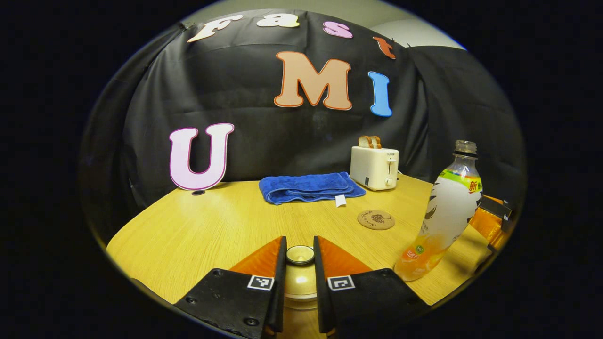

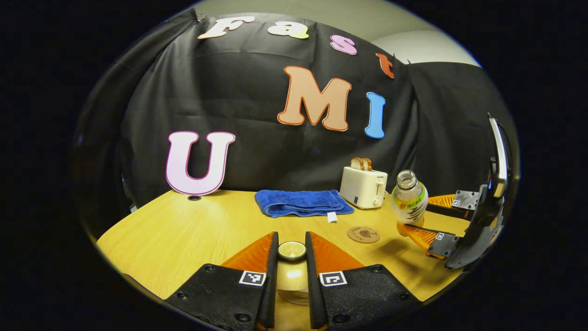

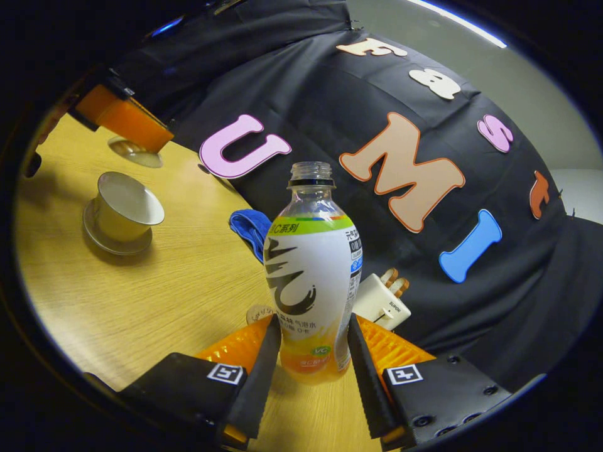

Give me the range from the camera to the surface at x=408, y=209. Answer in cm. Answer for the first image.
~31.2 centimetres

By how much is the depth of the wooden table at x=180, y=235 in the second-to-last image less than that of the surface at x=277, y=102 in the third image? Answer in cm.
42.0 centimetres

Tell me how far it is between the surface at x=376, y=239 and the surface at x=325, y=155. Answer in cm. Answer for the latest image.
~37.0 centimetres

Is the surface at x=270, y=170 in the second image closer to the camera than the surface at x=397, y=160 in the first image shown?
no

